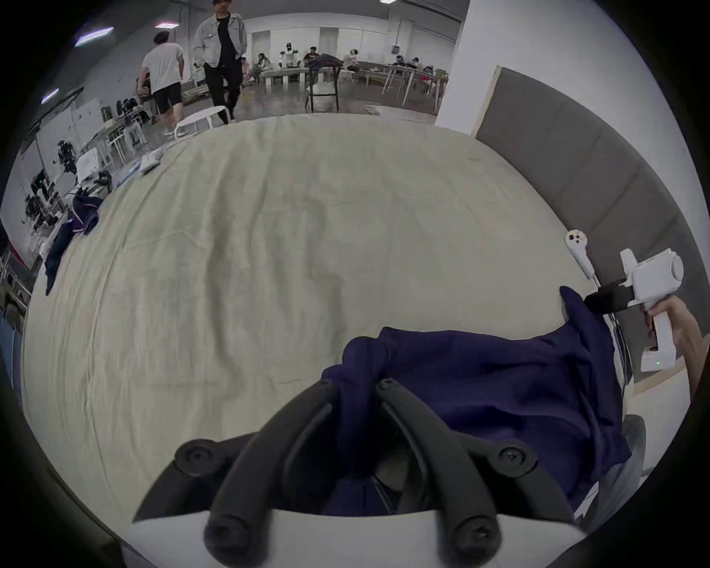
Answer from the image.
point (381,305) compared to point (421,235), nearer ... point (381,305)
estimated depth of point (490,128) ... 58.7 centimeters
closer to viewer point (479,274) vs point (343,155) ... point (479,274)
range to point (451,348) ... 16.4 centimeters
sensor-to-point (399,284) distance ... 22.5 centimeters
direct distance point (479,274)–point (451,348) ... 13.8 centimeters
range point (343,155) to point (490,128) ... 73.3 centimeters
